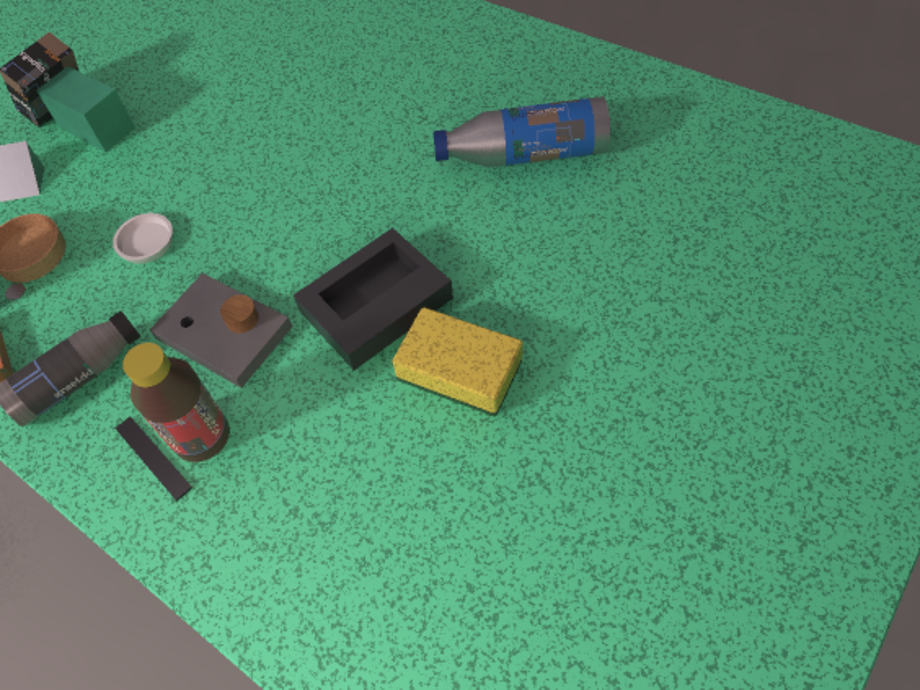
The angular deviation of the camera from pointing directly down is 32 deg.
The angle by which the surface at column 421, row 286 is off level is 0 deg.
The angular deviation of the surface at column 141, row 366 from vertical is 90 deg.
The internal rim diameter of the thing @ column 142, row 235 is 5.4 centimetres.
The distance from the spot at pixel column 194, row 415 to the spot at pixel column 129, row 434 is 10.5 centimetres.
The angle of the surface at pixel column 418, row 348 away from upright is 90 deg.
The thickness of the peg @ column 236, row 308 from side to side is 3.0 centimetres.
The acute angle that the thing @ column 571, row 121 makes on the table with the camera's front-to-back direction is 89 deg.
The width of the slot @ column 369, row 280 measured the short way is 4.0 centimetres.
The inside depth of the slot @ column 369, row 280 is 2.0 centimetres.
